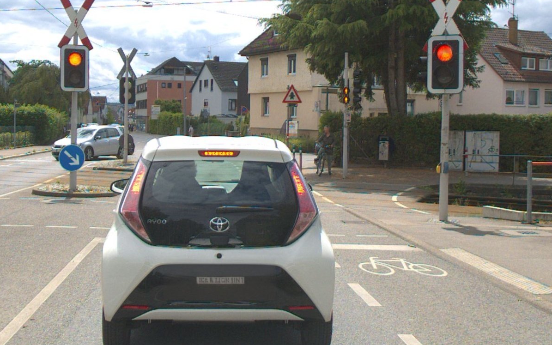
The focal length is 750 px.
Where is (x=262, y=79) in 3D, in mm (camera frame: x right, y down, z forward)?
(-1033, -6719, 56434)

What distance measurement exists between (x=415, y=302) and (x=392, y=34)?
2233 cm

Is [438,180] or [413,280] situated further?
[438,180]

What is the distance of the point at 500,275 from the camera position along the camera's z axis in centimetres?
859

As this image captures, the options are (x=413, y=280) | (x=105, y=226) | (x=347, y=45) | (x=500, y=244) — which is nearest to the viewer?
(x=413, y=280)

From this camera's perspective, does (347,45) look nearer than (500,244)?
No

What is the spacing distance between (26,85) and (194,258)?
68.4 meters

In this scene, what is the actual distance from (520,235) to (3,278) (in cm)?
803

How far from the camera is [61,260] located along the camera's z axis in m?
8.69

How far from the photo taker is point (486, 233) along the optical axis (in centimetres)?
1216

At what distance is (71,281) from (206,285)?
3092 mm

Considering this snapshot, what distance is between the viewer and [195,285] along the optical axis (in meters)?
4.79

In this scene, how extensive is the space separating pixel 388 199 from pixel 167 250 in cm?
1494

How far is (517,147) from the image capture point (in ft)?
88.3

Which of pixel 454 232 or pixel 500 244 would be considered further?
pixel 454 232

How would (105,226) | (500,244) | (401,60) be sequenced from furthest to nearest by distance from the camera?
1. (401,60)
2. (105,226)
3. (500,244)

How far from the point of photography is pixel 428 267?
9.02 metres

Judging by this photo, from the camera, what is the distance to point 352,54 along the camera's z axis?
86.4 ft

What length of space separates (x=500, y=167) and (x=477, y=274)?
1936cm

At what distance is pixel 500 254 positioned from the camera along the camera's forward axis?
9844 millimetres

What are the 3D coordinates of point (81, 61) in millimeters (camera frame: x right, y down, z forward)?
(-4394, -2391, 16526)

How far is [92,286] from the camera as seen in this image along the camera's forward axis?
726 centimetres

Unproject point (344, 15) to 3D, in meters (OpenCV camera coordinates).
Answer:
(2.39, -5.21, 25.88)
